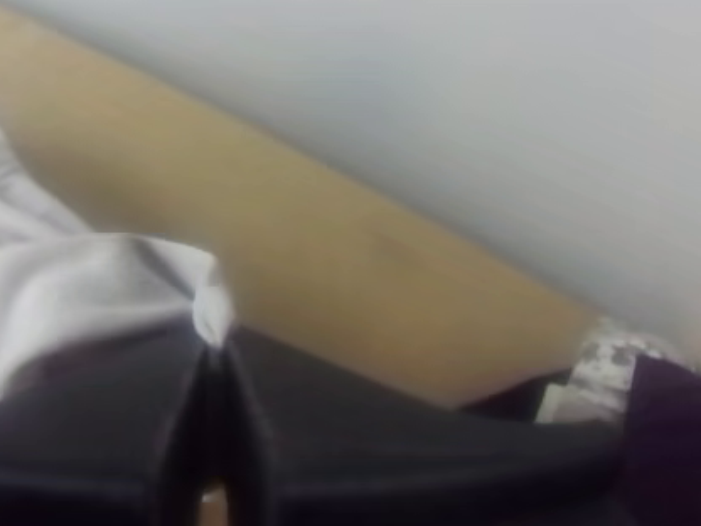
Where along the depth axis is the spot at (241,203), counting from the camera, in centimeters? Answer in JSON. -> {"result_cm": 31.6}
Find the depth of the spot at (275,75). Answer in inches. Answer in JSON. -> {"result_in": 17.2}
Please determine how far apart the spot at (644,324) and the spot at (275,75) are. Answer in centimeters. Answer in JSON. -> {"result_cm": 44.4}
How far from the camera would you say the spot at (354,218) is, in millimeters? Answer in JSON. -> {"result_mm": 350}
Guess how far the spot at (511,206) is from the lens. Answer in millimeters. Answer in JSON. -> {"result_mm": 486}
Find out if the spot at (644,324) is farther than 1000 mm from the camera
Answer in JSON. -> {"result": false}
